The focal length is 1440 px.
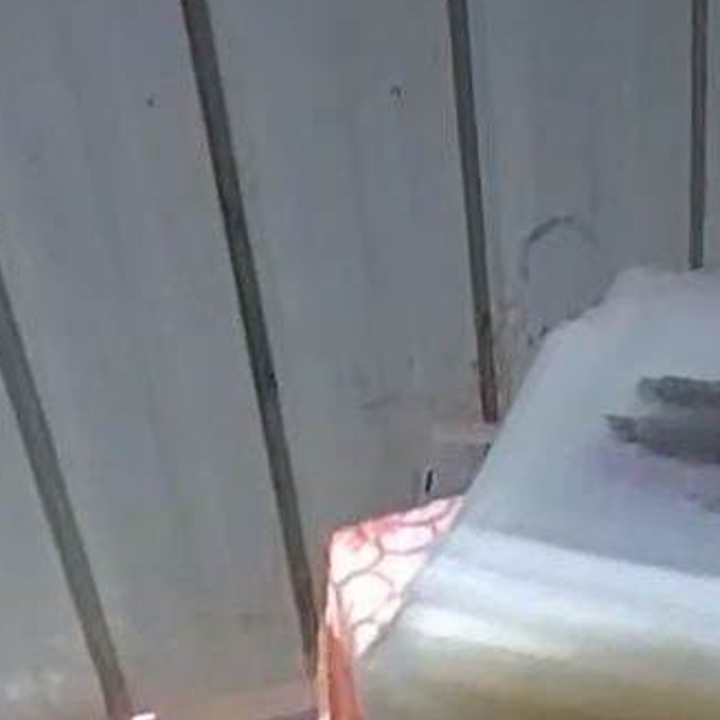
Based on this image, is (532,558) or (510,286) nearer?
(532,558)

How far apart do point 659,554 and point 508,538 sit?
4.6 cm

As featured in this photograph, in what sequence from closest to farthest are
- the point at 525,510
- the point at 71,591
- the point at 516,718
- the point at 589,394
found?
the point at 516,718, the point at 525,510, the point at 589,394, the point at 71,591

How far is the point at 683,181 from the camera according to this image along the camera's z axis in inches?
73.22

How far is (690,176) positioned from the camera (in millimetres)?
1817

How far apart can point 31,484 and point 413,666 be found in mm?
891

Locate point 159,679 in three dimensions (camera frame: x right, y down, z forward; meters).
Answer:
(-0.209, 0.332, 1.492)

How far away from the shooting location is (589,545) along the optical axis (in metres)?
0.424

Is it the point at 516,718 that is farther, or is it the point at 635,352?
the point at 635,352

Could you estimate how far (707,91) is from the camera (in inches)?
68.67

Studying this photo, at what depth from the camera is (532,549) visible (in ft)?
1.387

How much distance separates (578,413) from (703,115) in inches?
54.58

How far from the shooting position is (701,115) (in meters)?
1.796

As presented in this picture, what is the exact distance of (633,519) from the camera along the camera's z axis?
43.4 cm

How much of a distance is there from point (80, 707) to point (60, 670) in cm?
5.6

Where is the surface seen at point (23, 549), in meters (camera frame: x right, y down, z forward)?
(-0.302, 0.171, 1.303)

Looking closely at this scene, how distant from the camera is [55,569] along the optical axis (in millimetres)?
1327

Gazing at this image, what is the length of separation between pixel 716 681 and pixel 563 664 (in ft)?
0.138

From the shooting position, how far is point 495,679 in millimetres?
393

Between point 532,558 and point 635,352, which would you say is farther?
point 635,352

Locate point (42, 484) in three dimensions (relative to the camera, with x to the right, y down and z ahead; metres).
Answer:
(-0.273, 0.107, 1.253)

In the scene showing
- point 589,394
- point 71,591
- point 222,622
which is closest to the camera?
point 589,394

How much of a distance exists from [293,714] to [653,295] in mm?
1051
